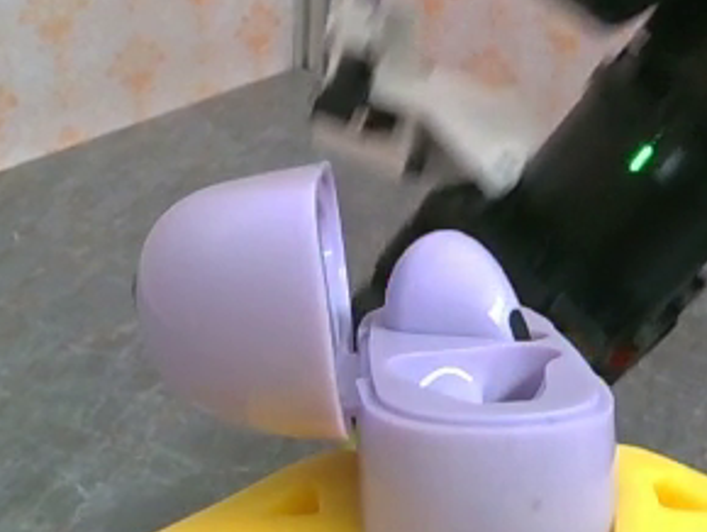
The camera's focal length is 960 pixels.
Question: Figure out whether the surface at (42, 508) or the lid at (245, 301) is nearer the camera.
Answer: The closer one is the lid at (245, 301).

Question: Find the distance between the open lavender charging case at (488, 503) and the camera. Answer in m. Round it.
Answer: Approximately 0.07 m.

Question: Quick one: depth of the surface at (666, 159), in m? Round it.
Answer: Its depth is about 0.23 m.

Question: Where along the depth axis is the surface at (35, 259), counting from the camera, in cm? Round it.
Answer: It's roughly 63 cm from the lens.

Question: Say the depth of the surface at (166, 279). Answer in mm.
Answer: That's 77 mm.

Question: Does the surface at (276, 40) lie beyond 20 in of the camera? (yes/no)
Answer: Yes.

